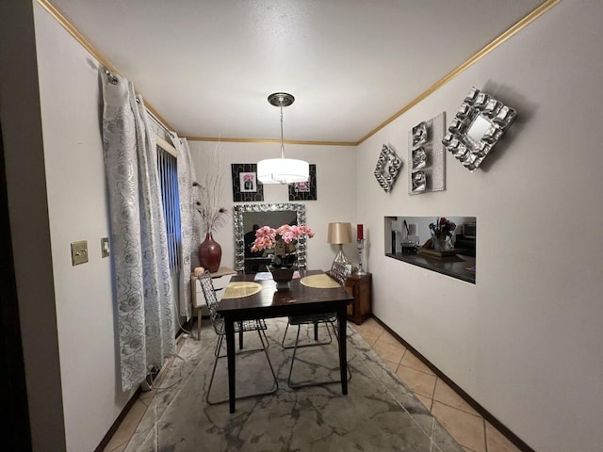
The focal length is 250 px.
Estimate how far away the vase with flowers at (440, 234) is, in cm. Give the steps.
Edges: (442, 217), (442, 251)
Real size ≈ 35.5 cm
Apparent size = 251 - 217 = 34 px
Depth = focal length · real size / apparent size = 250 · 35.5 / 34 = 261.0 cm
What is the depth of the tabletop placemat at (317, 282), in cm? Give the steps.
Edges: (301, 284), (338, 283)
Real size ≈ 33.8 cm
Apparent size = √((338 - 301)² + (284 - 283)²) = 37 px
Depth = focal length · real size / apparent size = 250 · 33.8 / 37 = 228.4 cm
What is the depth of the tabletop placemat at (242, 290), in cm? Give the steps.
Edges: (224, 291), (261, 288)
Real size ≈ 31.6 cm
Apparent size = √((261 - 224)² + (291 - 288)²) = 37 px
Depth = focal length · real size / apparent size = 250 · 31.6 / 37 = 213.5 cm
